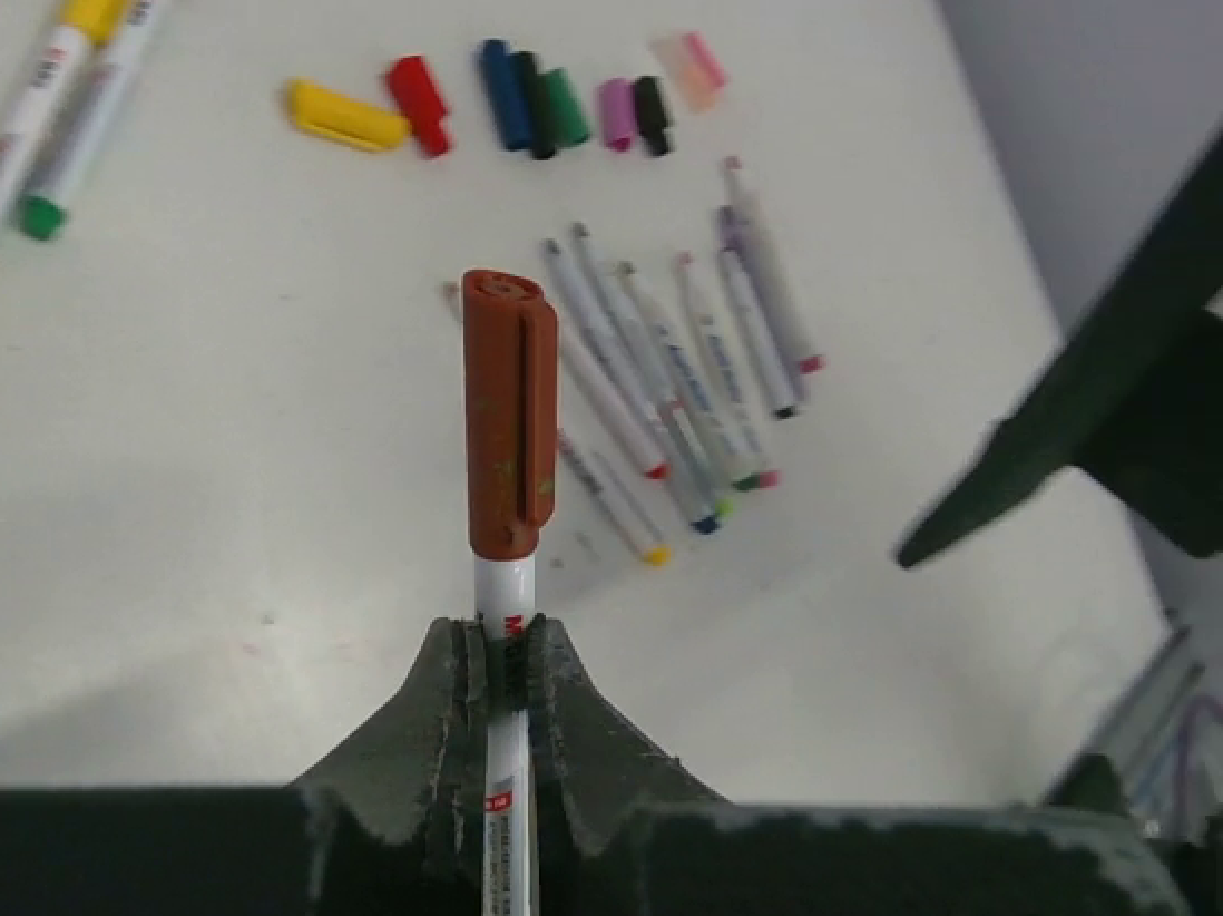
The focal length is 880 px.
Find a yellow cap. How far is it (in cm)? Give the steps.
Position in the image: (328, 114)
Edge pixels: (288, 99), (402, 142)
Apparent span = sqrt((402 - 288)**2 + (142 - 99)**2) = 122 px
Real span ~ 4.1 cm
Depth = focal length * real span / apparent span = 880 * 4.1 / 122 = 29.6 cm
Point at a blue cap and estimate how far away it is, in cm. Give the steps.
Position in the image: (506, 103)
Edge pixels: (489, 40), (521, 149)
Apparent span = sqrt((521 - 489)**2 + (149 - 40)**2) = 114 px
Real span ~ 4.5 cm
Depth = focal length * real span / apparent span = 880 * 4.5 / 114 = 34.7 cm
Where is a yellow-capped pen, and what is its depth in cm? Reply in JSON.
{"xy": [87, 23], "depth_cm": 25.3}
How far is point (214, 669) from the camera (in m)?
0.244
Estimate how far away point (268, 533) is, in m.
0.261
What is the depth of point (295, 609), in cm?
26.2
